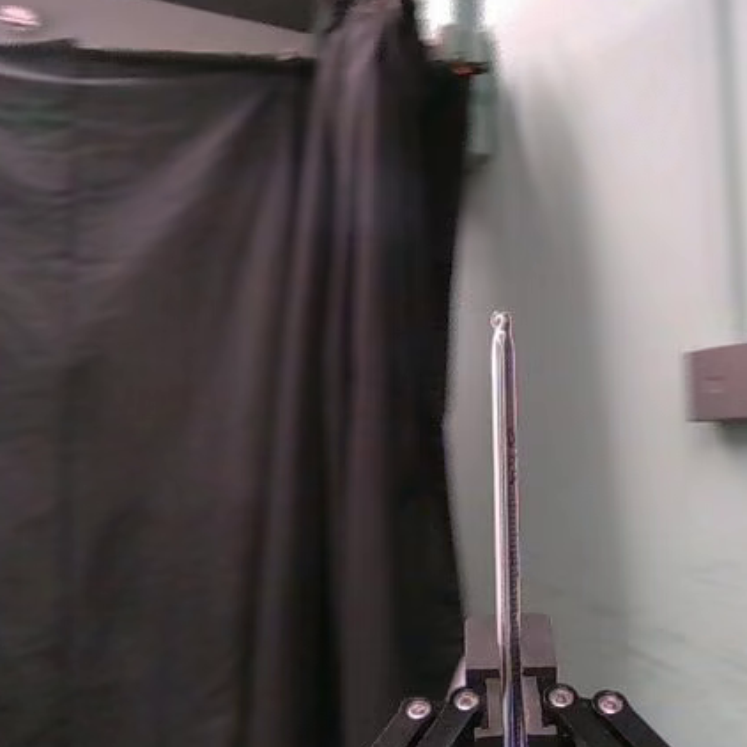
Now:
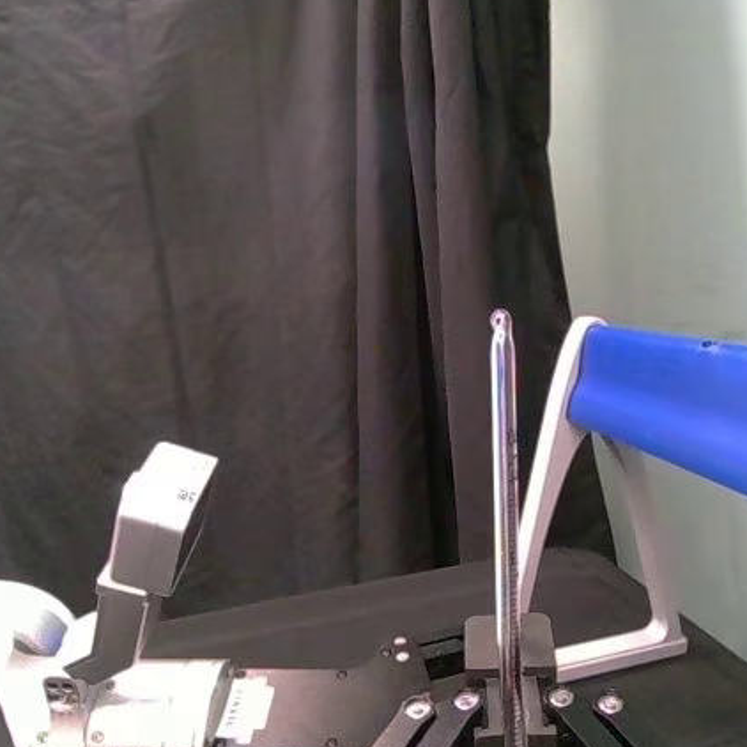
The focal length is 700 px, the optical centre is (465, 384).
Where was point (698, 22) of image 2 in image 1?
[574, 344]
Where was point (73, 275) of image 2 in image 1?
out of view
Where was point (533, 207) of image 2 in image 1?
[433, 482]
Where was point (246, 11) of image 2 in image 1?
[187, 284]
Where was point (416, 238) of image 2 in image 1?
[325, 504]
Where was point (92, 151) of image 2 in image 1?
[15, 392]
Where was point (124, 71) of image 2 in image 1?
[61, 324]
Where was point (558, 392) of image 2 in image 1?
hidden
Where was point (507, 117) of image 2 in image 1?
[414, 405]
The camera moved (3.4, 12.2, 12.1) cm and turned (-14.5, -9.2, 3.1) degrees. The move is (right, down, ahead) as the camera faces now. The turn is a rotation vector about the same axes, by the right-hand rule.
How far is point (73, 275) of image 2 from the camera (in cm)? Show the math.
Same point in image 1: out of view, so can't triangulate
Estimated depth ≈ 115.1 cm
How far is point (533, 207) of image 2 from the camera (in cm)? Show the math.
Same point in image 1: (433, 482)
Lens distortion: small
Corrected for the turn = (433, 482) rotated by (14.5, 9.2, -3.1) degrees = (547, 302)
Disparity in y = 302 - 207 = 95 px
Pixels from centre = 302 - 384 = -82 px
Depth = (focal length · move down - pixels from centre · move ahead) / disparity = (700 · 12.2 - (-82) · 12.1) / 95 = (8540 - (-992.2)) / 95 = 9532.2 / 95 = 100.3 cm
